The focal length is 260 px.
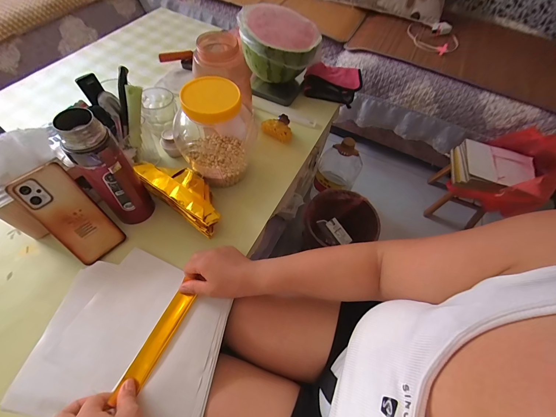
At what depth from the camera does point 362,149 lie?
53.16 inches

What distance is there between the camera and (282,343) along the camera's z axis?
429 millimetres

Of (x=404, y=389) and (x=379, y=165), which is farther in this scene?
(x=379, y=165)

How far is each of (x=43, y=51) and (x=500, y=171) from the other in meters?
1.80

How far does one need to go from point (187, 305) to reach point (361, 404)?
0.909 feet

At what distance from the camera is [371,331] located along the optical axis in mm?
308

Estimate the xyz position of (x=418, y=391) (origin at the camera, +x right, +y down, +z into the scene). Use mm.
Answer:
(121, 157, 225)

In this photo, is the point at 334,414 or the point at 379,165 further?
the point at 379,165

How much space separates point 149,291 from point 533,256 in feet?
1.56

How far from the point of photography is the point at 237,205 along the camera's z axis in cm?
54.1

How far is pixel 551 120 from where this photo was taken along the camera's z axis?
91.4cm

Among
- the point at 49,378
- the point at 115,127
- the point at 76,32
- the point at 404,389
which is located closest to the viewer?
the point at 404,389

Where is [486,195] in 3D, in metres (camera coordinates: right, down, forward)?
(0.715, -0.044, 0.900)

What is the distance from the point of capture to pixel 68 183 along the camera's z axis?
16.78 inches

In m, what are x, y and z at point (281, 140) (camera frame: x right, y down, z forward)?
(0.008, -0.163, 0.632)

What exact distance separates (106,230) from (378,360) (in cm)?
45.9

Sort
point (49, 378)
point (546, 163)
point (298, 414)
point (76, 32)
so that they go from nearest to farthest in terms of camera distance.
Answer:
1. point (49, 378)
2. point (298, 414)
3. point (546, 163)
4. point (76, 32)

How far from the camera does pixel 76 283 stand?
424 millimetres

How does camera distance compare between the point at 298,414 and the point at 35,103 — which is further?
the point at 35,103

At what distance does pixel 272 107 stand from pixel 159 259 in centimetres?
47.7

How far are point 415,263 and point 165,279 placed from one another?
1.249 ft

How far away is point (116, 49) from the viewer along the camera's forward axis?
80.0 cm

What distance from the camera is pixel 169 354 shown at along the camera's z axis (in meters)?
0.38
